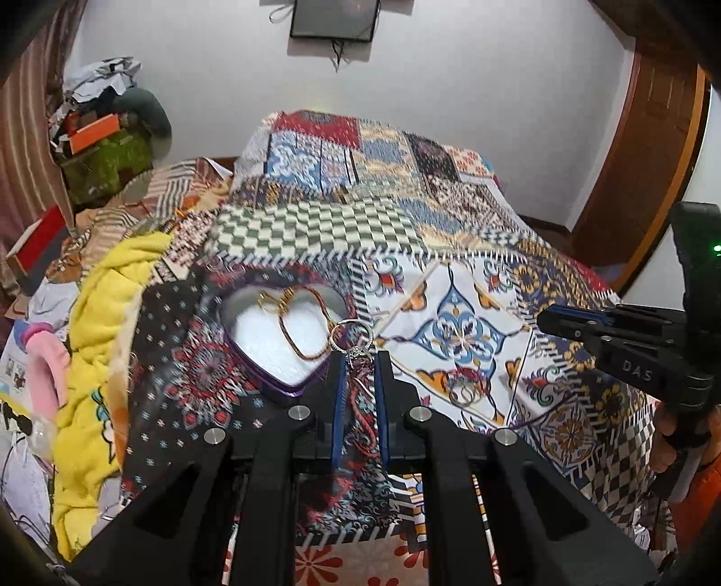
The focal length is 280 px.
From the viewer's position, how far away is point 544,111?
48.19 inches

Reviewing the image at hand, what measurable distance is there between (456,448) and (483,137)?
181.1 centimetres

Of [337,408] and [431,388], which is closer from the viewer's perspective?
[337,408]

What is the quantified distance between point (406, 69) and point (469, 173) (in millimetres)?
882

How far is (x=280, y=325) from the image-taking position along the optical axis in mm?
211

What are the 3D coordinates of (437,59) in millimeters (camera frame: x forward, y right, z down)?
(1048, 402, -1226)

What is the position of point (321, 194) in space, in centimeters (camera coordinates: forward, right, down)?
(54.3, -8.2, -19.9)

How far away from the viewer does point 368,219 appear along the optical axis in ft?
1.11

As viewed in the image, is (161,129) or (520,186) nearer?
(161,129)

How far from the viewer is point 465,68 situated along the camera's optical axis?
1076 millimetres

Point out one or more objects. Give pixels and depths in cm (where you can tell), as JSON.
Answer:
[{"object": "yellow towel", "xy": [97, 361]}, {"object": "patchwork bedspread", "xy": [473, 280], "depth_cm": 30.0}, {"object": "purple heart-shaped tin", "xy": [271, 383], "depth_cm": 17.0}, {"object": "silver ring", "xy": [350, 335]}]

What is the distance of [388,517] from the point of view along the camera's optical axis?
12.9 cm

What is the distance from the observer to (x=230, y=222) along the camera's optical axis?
0.31 m

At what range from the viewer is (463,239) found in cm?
36.8

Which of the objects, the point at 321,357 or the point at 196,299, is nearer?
the point at 321,357

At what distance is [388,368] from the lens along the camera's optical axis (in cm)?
10.7

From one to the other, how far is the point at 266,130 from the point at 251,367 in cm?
66.7

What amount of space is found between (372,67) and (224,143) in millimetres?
918
